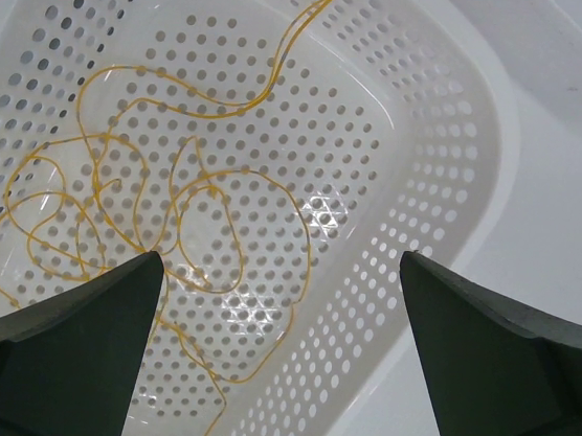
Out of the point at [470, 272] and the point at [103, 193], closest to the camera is the point at [103, 193].
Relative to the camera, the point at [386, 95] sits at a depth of 26.1 cm.
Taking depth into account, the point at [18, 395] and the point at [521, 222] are 31.6 cm apart.
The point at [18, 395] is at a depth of 7.0 cm.
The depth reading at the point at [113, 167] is 25.9 cm.
